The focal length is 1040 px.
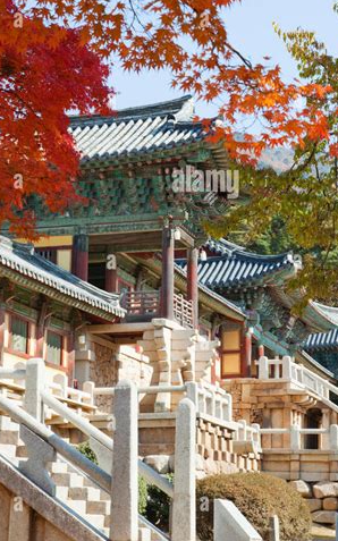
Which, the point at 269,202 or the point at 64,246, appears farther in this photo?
the point at 64,246

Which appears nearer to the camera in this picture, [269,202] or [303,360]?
[269,202]

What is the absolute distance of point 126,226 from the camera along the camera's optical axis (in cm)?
2974

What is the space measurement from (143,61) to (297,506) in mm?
13367

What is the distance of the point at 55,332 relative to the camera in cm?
2798

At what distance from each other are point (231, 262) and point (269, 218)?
28785 mm

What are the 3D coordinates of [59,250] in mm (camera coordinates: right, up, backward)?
(-3236, 608, -30882)

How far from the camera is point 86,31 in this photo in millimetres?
10275

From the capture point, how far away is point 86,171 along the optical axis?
29.8 metres

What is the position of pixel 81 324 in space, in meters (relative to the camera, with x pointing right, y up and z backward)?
(-2.42, -1.50, -28.92)

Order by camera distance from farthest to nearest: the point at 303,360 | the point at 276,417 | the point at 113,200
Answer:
the point at 303,360, the point at 276,417, the point at 113,200

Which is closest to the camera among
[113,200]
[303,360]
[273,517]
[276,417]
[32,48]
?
[32,48]

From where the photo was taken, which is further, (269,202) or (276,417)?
(276,417)

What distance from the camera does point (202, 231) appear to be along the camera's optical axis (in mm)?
30095

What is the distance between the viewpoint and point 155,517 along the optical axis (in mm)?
19723

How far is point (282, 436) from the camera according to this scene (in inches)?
1248

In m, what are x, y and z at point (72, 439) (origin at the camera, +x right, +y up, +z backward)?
(-1.90, -3.31, -20.69)

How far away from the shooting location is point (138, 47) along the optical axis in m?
10.7

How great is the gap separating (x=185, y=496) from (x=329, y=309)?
126 ft

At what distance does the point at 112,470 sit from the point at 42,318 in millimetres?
14770

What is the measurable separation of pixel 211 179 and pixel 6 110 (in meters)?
17.3

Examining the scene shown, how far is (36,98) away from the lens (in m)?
12.6

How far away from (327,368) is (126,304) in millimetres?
26656
